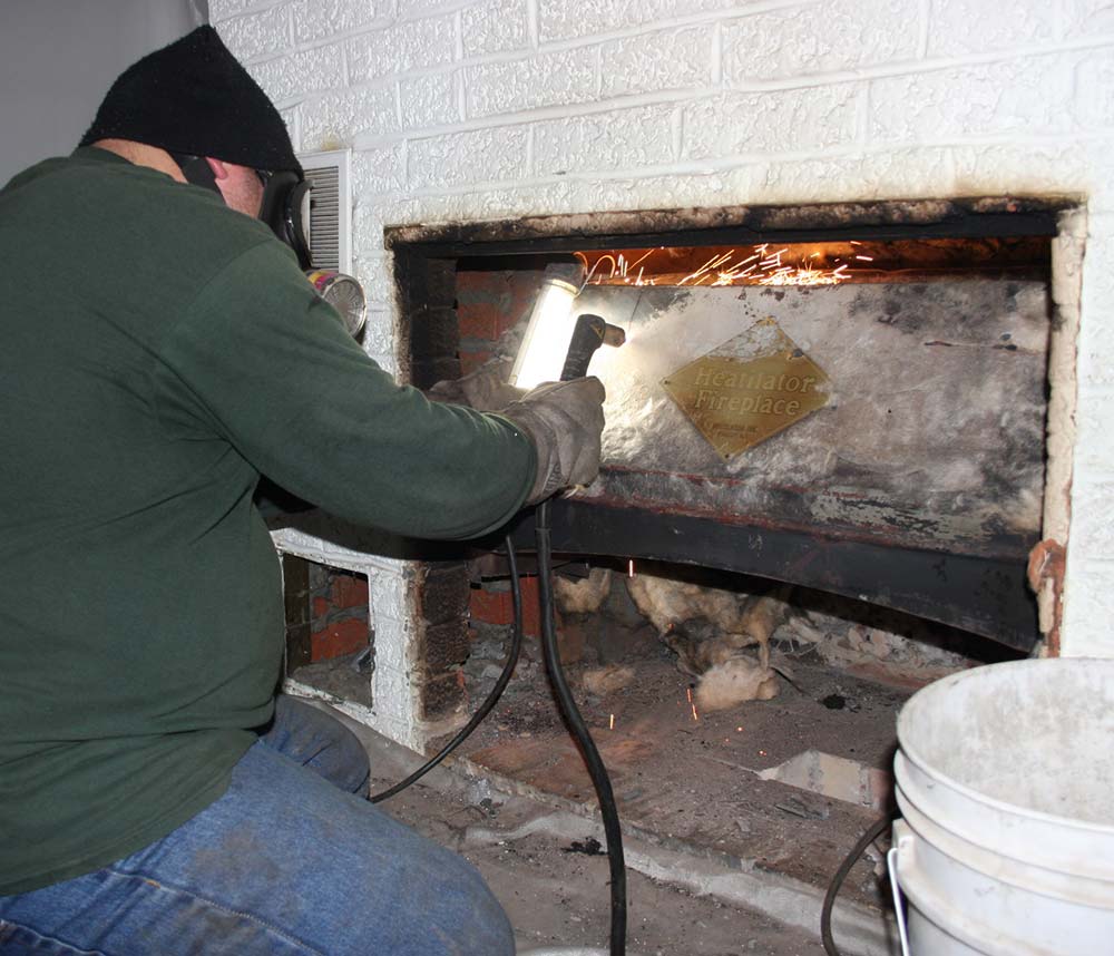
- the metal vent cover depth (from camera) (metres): 2.57
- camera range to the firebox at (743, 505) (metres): 2.08
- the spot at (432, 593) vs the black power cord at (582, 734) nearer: black power cord at (582, 734)
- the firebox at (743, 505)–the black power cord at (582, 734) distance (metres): 0.38
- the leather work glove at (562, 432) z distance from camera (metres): 2.02
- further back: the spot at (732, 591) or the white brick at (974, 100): spot at (732, 591)
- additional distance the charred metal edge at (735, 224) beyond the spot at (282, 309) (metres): 0.40
